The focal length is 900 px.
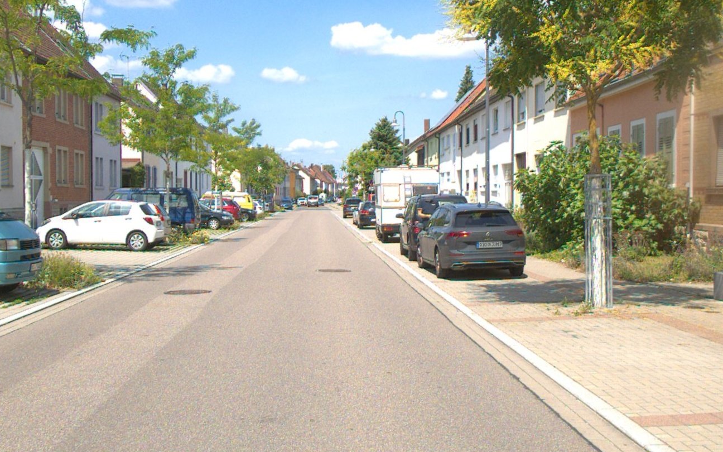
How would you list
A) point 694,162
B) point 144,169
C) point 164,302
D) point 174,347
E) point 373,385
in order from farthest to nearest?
point 144,169 → point 694,162 → point 164,302 → point 174,347 → point 373,385

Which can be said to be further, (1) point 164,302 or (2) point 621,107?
(2) point 621,107

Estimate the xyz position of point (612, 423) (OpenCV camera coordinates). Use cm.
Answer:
(179, 135, 658)

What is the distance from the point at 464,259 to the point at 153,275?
682 centimetres

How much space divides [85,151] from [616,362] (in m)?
41.7

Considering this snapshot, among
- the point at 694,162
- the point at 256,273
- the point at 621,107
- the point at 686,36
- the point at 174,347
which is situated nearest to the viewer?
the point at 174,347

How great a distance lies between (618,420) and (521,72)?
6473 mm

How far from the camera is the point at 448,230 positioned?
17745 millimetres

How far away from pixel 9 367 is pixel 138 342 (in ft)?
5.42

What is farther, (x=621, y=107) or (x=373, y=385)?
(x=621, y=107)

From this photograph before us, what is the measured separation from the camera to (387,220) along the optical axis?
3287 centimetres

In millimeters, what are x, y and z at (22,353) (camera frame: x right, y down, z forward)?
(-3492, 1254, 9181)

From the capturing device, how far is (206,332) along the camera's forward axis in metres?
10.6

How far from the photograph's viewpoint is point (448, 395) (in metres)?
7.32

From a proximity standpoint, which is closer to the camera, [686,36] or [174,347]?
[174,347]

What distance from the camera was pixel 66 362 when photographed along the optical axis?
28.2 ft

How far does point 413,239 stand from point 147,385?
16111 millimetres

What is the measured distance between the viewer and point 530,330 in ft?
37.0

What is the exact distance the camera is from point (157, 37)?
1780 centimetres

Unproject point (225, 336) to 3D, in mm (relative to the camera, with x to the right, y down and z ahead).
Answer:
(-1575, 1216, 10401)

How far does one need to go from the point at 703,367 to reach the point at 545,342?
1.99 meters

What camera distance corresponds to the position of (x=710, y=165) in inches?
823

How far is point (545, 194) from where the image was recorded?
23083mm
